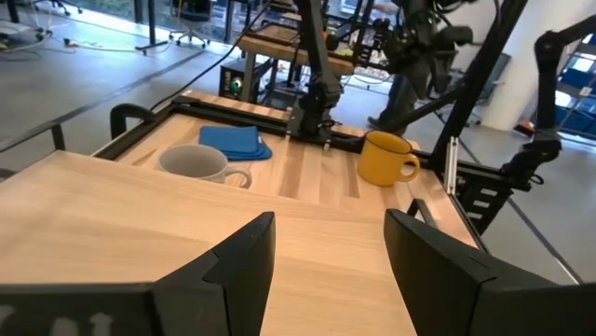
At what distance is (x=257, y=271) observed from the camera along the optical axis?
3.07 inches

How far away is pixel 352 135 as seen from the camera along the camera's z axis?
2.958 feet

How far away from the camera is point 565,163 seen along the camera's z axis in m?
4.457

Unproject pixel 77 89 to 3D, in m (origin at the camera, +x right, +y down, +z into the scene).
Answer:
(-2.062, -0.759, 2.758)

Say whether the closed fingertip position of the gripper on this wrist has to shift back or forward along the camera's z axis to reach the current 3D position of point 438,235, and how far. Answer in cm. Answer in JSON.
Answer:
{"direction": "back", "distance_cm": 2.7}

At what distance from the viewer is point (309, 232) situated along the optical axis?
311 millimetres

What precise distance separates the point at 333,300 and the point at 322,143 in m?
0.612

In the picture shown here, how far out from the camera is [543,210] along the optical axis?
117.69 inches

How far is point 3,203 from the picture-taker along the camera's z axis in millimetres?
256

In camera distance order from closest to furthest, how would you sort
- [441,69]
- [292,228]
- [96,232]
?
[96,232] → [292,228] → [441,69]

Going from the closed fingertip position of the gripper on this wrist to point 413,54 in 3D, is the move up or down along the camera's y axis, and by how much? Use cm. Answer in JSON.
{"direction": "up", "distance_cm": 24.8}

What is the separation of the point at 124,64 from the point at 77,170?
13.093ft

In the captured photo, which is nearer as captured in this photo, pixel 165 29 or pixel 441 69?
pixel 441 69

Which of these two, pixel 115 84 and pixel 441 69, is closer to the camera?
pixel 441 69

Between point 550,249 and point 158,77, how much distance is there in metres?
4.147

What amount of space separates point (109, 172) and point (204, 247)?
0.497 feet

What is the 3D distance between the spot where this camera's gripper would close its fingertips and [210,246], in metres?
0.188

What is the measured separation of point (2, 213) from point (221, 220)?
176 millimetres

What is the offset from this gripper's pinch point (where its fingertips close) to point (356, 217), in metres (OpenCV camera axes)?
(0.054, 0.035, 0.241)

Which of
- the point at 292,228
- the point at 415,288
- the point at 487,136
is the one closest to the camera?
the point at 415,288

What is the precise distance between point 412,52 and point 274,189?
1.259ft

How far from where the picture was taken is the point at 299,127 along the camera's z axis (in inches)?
33.48

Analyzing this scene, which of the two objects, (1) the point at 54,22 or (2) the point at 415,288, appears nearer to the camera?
(2) the point at 415,288

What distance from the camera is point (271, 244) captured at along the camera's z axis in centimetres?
9.4

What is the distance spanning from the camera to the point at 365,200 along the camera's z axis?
653 mm

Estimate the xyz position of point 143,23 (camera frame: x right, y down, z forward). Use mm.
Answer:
(-2481, -2329, 4723)

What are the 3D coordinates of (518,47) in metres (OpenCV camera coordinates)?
(3.037, -1.733, 4.169)
